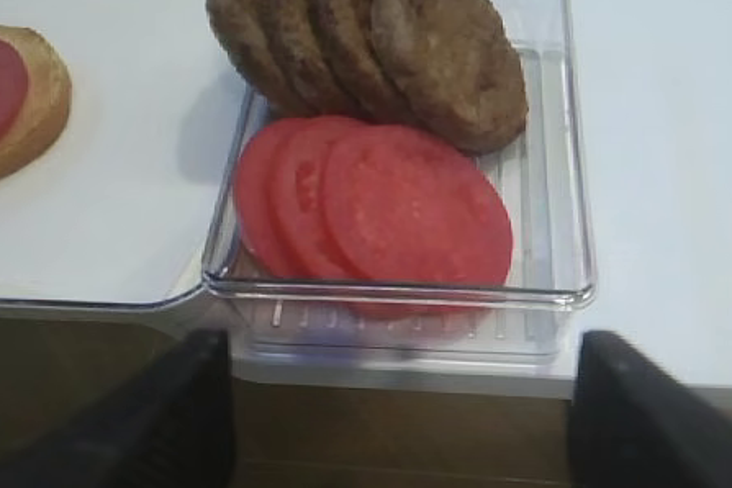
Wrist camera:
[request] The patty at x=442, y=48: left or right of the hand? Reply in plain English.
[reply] The lateral correction needed for the patty at x=442, y=48 is to the right.
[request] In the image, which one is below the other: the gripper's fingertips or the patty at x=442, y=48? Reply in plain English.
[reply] The gripper's fingertips appear below the patty at x=442, y=48 in the image.
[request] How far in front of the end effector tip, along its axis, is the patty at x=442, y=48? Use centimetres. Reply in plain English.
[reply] The approach depth from the fingertips to the patty at x=442, y=48 is about 23.5 cm.
